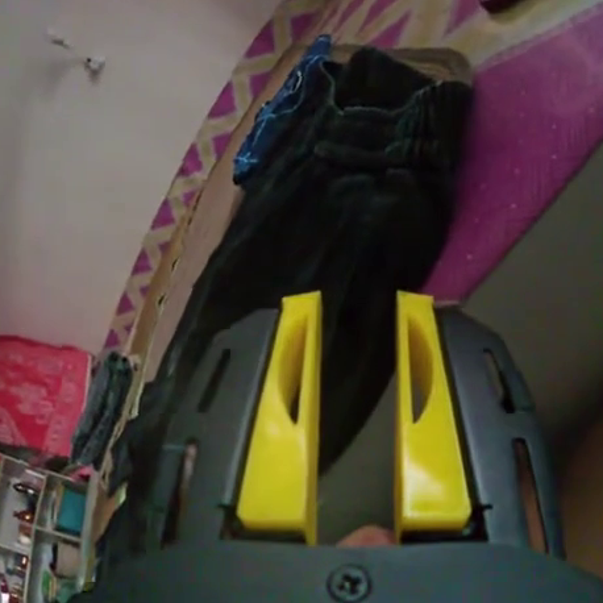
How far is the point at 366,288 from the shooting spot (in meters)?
0.23

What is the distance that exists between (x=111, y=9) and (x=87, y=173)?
3.595ft

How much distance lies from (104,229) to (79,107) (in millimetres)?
901

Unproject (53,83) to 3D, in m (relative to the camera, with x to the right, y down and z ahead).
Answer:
(-1.686, -1.387, 1.947)

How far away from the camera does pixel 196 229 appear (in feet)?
4.74

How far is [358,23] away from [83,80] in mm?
2151

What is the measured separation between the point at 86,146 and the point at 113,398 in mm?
1917

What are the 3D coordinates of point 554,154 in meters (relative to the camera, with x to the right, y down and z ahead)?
(0.126, -0.076, 0.152)

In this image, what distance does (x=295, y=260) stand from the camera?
32.7 cm

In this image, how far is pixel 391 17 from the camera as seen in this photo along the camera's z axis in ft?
1.67

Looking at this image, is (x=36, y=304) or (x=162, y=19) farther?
(x=36, y=304)

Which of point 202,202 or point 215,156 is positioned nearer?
point 202,202

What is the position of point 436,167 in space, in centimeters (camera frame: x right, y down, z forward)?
(7.8, -8.0, 20.3)

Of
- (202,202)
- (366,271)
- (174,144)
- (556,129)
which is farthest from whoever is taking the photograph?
(174,144)

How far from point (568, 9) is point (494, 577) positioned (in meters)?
0.31

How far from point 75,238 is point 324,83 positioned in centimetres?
277.1

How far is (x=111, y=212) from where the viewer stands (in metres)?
2.55

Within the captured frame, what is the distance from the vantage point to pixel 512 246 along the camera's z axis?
16.4 cm

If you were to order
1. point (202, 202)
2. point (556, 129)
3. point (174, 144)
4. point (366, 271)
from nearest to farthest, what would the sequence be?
point (556, 129)
point (366, 271)
point (202, 202)
point (174, 144)

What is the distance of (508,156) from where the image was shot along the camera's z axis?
0.592 ft

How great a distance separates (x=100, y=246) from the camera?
2697mm

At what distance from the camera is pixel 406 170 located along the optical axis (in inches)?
8.35
